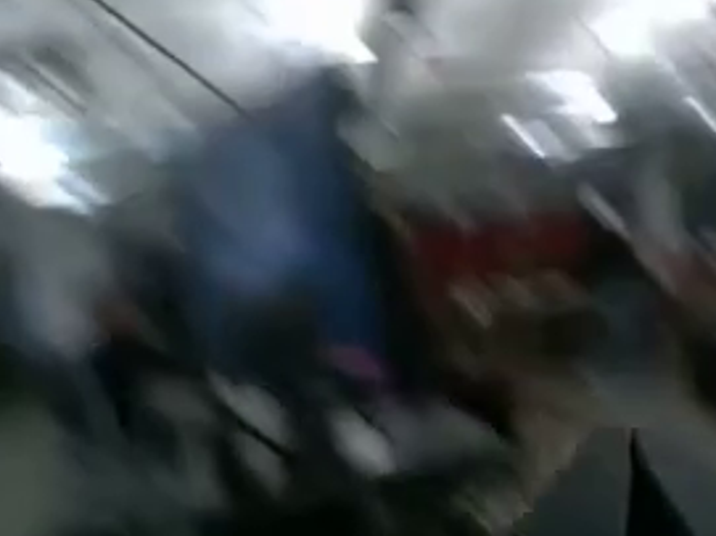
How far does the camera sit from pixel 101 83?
126.20 inches

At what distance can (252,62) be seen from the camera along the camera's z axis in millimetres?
3220

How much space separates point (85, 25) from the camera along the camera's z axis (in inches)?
126.89

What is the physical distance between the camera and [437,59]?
10.387ft

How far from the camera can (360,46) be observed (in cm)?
320.0

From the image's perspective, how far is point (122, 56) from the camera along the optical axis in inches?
126.46

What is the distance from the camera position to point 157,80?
319.9cm
